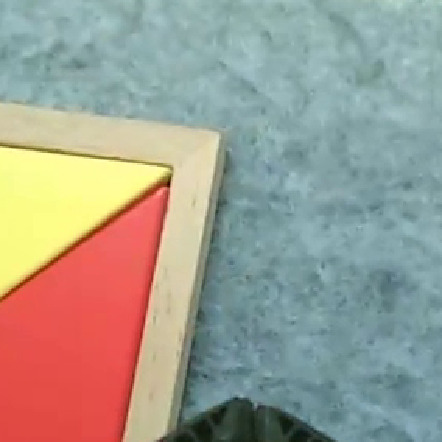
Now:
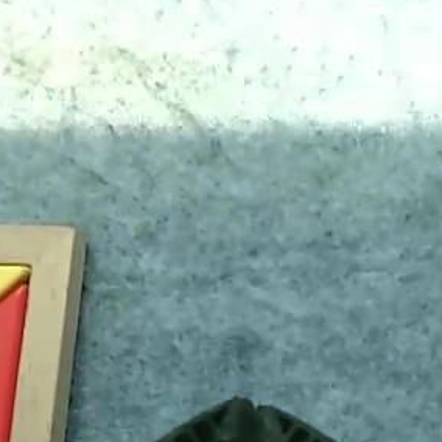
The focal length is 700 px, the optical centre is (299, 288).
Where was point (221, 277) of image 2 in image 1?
[371, 208]
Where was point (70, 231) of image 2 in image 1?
[216, 135]
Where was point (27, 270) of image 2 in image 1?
[168, 171]
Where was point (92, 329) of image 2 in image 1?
[230, 246]
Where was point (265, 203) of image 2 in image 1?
[425, 133]
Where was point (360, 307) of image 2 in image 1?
out of view
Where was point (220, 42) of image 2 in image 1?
out of view
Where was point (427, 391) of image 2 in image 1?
out of view
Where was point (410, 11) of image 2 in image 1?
out of view
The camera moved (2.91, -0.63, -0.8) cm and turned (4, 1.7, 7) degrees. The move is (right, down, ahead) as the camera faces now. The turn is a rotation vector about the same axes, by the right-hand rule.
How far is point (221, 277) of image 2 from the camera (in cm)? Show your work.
In image 1: (371, 208)
Lens distortion: small
Corrected for the turn = (371, 208) rotated by (-4, -1.7, -7) degrees = (343, 250)
Parallax in x = 343 - 221 = 122 px
Pixels from centre = 343 - 299 = 44 px
Depth = (focal length · move right - pixels from centre · move ahead) / parallax = (700 · 2.91 - 44 · (-0.8)) / 122 = (2037 - (-35.2)) / 122 = 2072.2 / 122 = 17.0 cm
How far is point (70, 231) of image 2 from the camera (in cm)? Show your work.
In image 1: (216, 135)
Lens distortion: small
Corrected for the turn = (216, 135) rotated by (-4, -1.7, -7) degrees = (181, 197)
Parallax in x = 181 - 70 = 111 px
Pixels from centre = 181 - 299 = -118 px
Depth = (focal length · move right - pixels from centre · move ahead) / parallax = (700 · 2.91 - (-118) · (-0.8)) / 111 = (2037 - 94.4) / 111 = 1942.6 / 111 = 17.5 cm
